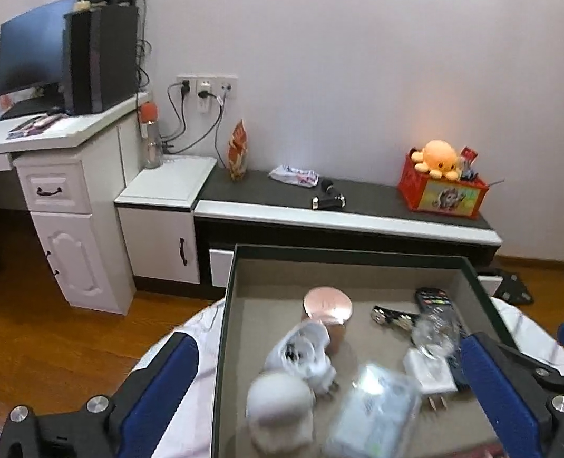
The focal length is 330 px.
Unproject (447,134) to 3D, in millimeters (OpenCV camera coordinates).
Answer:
(710, -423, 1243)

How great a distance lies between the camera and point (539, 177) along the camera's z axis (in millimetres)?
1295

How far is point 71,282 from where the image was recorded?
1071 millimetres

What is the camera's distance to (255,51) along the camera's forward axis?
3.649 feet

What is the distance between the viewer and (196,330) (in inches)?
12.50

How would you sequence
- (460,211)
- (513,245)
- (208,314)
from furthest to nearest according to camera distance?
(513,245) > (460,211) > (208,314)

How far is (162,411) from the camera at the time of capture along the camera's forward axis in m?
0.08

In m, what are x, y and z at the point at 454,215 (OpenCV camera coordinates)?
(0.711, -0.063, 1.214)

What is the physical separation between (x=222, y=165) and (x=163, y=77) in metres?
0.47

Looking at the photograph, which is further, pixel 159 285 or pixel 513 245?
pixel 513 245

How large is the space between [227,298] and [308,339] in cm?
8.0

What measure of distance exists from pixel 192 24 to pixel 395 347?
4.175 feet

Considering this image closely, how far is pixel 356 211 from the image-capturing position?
1.16 meters

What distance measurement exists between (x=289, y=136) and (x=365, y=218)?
1.547 ft

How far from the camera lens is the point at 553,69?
0.98 meters

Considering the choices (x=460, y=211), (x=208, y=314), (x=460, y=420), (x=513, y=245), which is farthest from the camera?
(x=513, y=245)

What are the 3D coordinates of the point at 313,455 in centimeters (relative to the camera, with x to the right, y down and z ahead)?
(1.9, 18.1, 21.4)

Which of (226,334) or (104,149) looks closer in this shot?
(226,334)

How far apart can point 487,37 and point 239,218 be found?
124.5 cm

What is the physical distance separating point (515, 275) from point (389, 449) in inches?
71.87

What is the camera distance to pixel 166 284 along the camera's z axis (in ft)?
4.16

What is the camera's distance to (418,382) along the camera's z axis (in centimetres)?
24.7

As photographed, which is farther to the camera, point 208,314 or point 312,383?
point 208,314
